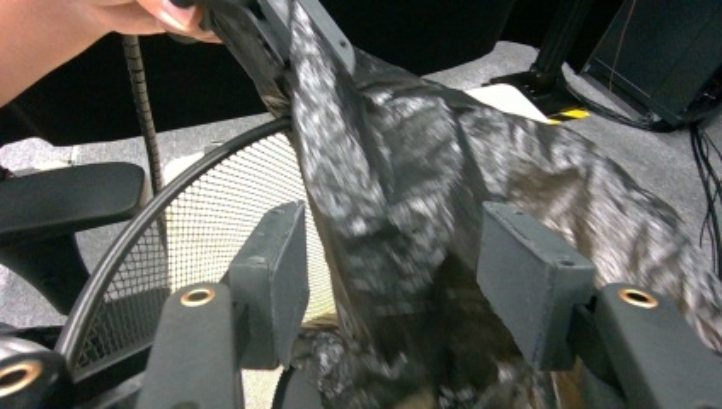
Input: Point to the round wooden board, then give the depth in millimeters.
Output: round wooden board not visible
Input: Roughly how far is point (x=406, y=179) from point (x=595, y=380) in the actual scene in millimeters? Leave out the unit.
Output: 98
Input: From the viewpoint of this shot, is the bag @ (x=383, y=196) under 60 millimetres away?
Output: no
